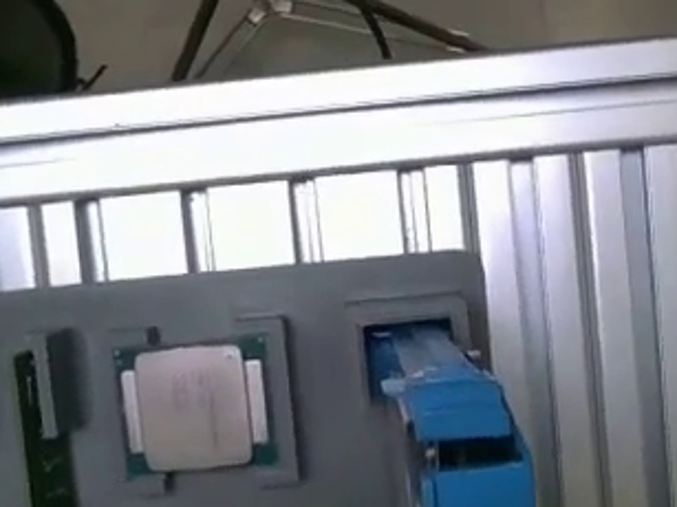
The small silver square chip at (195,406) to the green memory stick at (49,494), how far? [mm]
61
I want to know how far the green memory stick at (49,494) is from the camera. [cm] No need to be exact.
30
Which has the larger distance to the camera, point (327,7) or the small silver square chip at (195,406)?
point (327,7)
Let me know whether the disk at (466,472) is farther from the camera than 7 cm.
Yep.
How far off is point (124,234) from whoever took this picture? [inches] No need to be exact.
12
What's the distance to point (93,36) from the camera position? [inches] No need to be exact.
46
